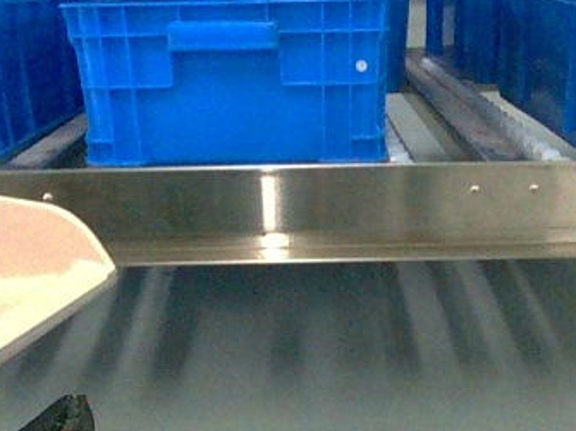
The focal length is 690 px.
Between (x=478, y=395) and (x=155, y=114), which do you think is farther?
(x=478, y=395)

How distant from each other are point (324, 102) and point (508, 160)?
0.19 m

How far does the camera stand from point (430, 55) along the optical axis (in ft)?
4.56

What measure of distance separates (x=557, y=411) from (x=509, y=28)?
55.5cm

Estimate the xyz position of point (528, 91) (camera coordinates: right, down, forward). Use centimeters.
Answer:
(33.7, -17.2, 96.3)

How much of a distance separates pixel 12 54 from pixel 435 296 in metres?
0.68

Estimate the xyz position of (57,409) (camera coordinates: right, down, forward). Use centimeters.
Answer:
(-3.1, 2.7, 9.2)

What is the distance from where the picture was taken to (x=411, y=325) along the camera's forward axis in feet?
3.30

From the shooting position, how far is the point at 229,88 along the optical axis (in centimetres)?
68.2

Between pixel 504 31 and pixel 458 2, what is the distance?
18.9 centimetres

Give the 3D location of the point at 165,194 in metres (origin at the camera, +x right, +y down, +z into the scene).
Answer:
(-0.115, -0.019, 0.654)

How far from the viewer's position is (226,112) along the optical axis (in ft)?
2.27

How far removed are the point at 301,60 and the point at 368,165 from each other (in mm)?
121

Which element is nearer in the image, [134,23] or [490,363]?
[134,23]

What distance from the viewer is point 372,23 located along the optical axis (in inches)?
25.73

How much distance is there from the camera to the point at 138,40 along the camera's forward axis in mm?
668

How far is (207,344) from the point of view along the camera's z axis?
97.7 centimetres

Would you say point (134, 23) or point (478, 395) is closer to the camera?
point (134, 23)

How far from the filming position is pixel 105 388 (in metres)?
0.90

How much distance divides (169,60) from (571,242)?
0.43 m

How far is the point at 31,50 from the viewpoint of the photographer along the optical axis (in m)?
0.87
